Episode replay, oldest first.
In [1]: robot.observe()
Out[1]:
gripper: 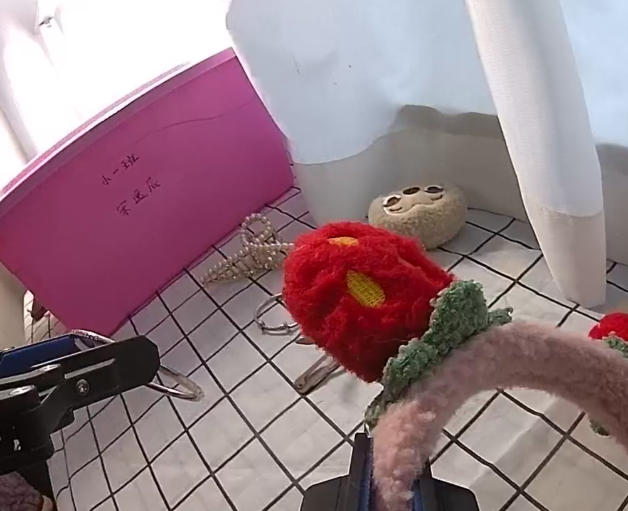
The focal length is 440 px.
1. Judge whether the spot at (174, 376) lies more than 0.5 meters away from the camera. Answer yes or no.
No
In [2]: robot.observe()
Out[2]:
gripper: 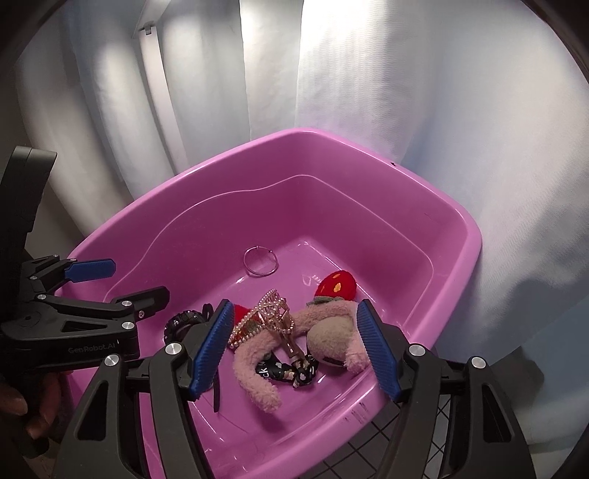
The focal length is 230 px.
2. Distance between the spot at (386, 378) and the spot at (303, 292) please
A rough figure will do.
0.25 meters
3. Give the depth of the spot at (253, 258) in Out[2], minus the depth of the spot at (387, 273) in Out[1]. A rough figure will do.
0.22 meters
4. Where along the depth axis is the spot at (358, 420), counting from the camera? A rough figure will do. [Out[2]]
0.08 meters
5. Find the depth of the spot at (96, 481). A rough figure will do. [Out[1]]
0.27 meters
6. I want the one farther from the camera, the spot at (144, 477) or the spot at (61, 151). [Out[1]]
The spot at (61, 151)
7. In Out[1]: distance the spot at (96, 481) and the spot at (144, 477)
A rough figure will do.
0.05 meters
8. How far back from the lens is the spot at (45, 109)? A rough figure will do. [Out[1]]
0.62 meters
